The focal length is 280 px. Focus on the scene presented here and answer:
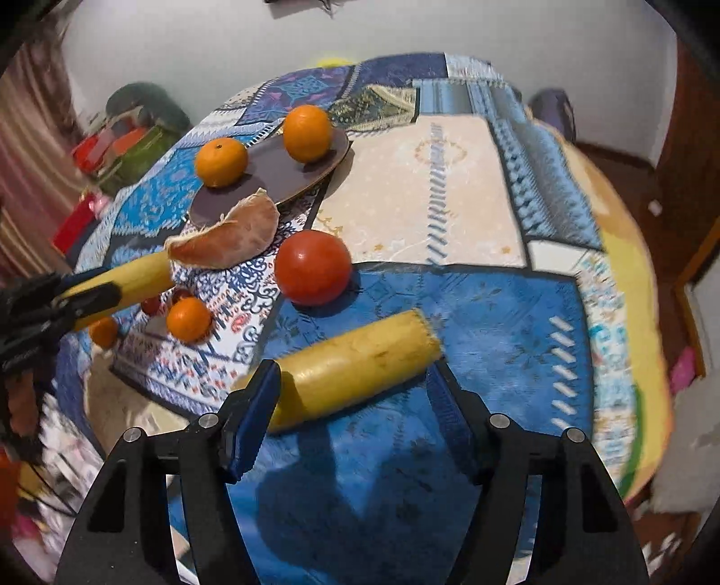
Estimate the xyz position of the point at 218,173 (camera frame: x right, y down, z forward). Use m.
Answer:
(-0.151, -0.143, 0.268)

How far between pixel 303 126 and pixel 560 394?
29.3 centimetres

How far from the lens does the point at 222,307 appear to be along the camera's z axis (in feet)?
0.639

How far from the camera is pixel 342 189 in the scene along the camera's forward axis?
0.240 m

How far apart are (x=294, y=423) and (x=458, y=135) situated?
310 millimetres

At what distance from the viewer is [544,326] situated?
0.136 meters

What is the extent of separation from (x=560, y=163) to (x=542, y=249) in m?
0.143

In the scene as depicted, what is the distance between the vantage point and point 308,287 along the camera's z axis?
0.160 metres

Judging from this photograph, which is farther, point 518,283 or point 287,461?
point 518,283

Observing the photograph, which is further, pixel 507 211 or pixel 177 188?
pixel 177 188

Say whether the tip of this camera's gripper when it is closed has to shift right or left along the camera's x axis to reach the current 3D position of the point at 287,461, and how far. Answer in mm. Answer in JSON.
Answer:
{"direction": "left", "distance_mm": 35}

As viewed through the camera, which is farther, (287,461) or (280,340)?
(280,340)

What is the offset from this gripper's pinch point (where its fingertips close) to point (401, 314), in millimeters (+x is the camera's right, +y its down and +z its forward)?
(24, -28, 11)

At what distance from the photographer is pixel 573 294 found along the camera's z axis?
0.140 m

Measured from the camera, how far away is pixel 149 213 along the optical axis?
32.7 centimetres

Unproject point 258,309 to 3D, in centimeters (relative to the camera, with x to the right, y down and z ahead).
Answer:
(-6.4, 0.8, 18.6)

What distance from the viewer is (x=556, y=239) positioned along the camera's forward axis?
164mm

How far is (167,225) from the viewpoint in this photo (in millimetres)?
285

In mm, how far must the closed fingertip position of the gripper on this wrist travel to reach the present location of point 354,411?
25

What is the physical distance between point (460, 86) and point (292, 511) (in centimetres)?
57.0

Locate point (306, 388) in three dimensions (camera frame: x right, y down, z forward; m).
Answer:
(-0.021, 0.042, 0.124)

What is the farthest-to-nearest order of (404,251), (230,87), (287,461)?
(230,87) → (404,251) → (287,461)

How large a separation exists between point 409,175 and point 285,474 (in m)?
0.247

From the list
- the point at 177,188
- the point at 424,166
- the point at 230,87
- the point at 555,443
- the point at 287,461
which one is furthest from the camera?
the point at 230,87

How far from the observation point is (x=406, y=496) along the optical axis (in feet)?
0.353

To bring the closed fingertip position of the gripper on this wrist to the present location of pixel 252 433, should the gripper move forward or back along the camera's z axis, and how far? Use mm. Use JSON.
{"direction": "back", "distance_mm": 52}

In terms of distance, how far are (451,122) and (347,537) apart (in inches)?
15.49
